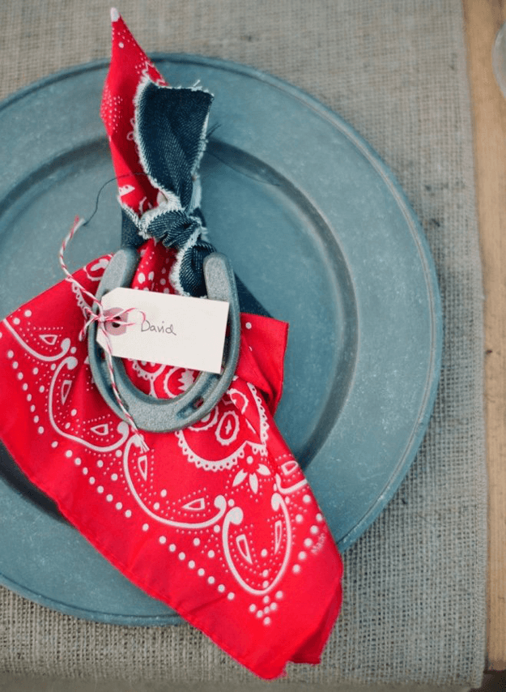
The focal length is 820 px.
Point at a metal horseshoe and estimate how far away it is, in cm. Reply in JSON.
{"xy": [202, 383], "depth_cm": 46.4}
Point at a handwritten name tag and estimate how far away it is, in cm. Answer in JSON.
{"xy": [164, 328], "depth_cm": 46.7}
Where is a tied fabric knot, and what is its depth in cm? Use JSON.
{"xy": [173, 175], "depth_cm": 48.5}
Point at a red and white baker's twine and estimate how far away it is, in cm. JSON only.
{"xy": [100, 325], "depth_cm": 46.7}
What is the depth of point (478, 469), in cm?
52.1
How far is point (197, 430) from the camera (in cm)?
47.1
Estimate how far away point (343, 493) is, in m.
0.485
